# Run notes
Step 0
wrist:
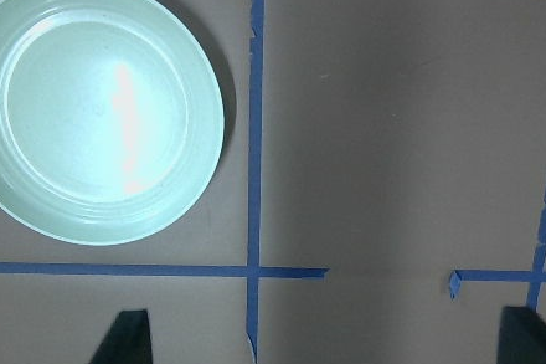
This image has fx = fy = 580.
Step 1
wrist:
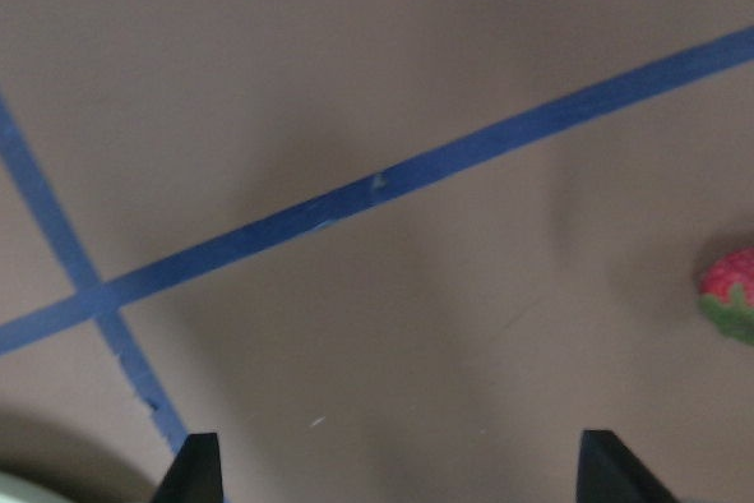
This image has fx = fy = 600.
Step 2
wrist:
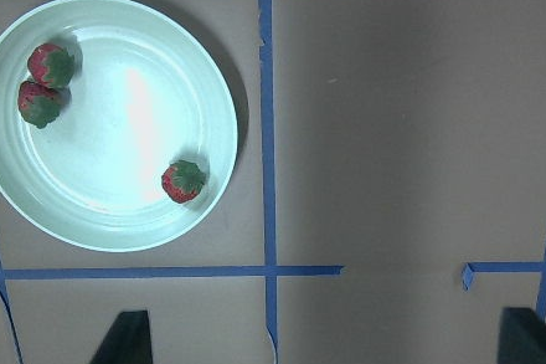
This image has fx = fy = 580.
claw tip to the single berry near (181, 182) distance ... 11.6 inches
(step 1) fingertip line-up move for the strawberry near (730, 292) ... Right by 4.1 inches, up by 1.4 inches
